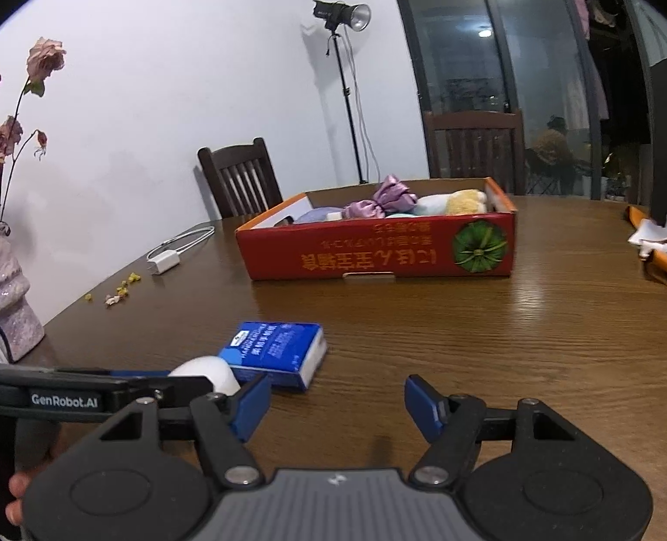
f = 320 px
Query: Estimate how far the wooden table near (x=554, y=304) lies from the surface at (x=331, y=156) in the physical scene. Use centimetres.
Result: The real-world distance between the surface at (x=331, y=156) and the wooden table near (x=554, y=304) is approximately 194.3 cm.
Query: what is distance of the wooden table near (x=554, y=304) to the camera
Use centimetres.
Result: The estimated depth of the wooden table near (x=554, y=304) from the camera is 24.5 cm.
Query: What's the camera's distance to the surface at (x=207, y=162) (centimetres)?
Result: The estimated depth of the surface at (x=207, y=162) from the camera is 91.7 cm.
Query: How far is the surface at (x=271, y=407) from me, looking through this camera (centimetres)?
Result: The camera is separated from the surface at (x=271, y=407) by 20.6 cm.
Query: I'm trying to figure out if the surface at (x=331, y=156) or the surface at (x=604, y=241) is closer to the camera. Which?
Result: Of the surface at (x=331, y=156) and the surface at (x=604, y=241), the camera is closer to the surface at (x=604, y=241).
